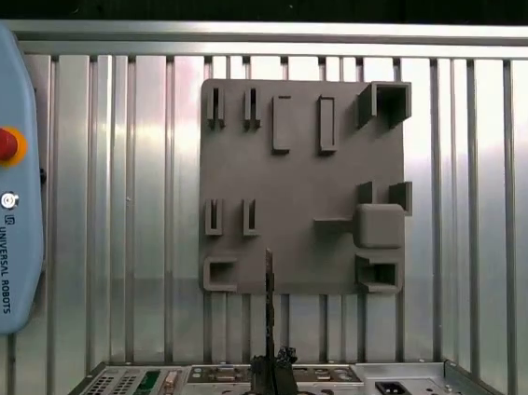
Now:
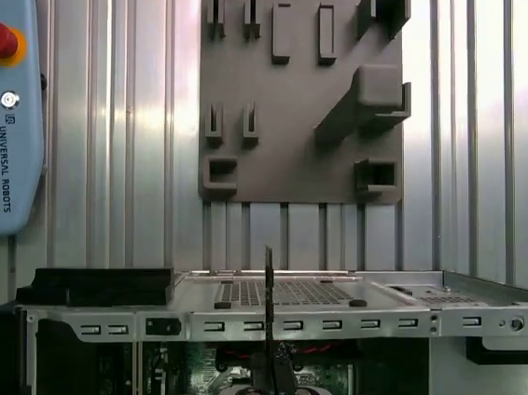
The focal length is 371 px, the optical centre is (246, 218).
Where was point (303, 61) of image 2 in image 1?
[303, 151]
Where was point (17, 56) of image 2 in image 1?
[16, 156]
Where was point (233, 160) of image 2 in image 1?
[233, 261]
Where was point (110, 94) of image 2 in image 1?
[110, 182]
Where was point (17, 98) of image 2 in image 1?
[16, 198]
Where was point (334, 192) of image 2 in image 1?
[335, 285]
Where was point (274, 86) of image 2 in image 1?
[275, 176]
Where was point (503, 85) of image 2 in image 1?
[504, 172]
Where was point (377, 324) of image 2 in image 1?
out of view
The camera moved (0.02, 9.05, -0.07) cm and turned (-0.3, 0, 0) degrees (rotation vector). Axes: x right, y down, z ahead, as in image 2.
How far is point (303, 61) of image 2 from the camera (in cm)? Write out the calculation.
Same point in image 1: (303, 151)
Lens distortion: small
Without the rotation = (303, 151) rotated by (0.3, 0, 0) degrees = (303, 149)
Disparity in y = 149 - 61 = 88 px
Pixels from centre = 149 - 218 = -69 px
Depth = (focal length · move down - pixels from centre · move ahead) / disparity = (371 · 9.05 - (-69) · (-0.07)) / 88 = (3357.55 - 4.83) / 88 = 3352.72 / 88 = 38.1 cm
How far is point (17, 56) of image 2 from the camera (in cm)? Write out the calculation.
Same point in image 1: (16, 156)
Lens distortion: small
Without the rotation = (16, 156) rotated by (0.3, 0, 0) degrees = (16, 154)
Disparity in y = 154 - 56 = 98 px
Pixels from centre = 154 - 218 = -64 px
Depth = (focal length · move down - pixels from centre · move ahead) / disparity = (371 · 9.05 - (-64) · (-0.07)) / 98 = (3357.55 - 4.48) / 98 = 3353.07 / 98 = 34.2 cm
